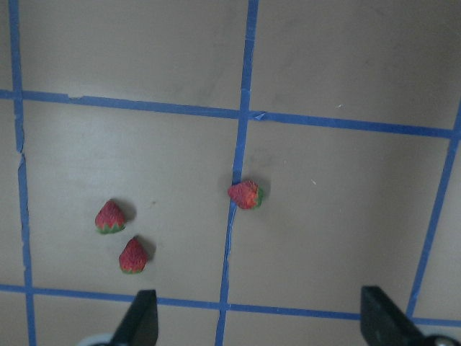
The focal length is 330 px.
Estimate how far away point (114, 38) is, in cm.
34.5
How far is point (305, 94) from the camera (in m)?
0.36
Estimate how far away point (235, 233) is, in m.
0.40
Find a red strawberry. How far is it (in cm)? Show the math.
Position in the image: (245, 194)
Endpoints: (237, 184), (258, 205)
Span in the image = √((258 − 237)² + (205 − 184)²) = 30 px
Real span ≈ 3.2 cm
Depth = focal length × real span / span in the image = 330 × 3.2 / 30 = 35.2 cm
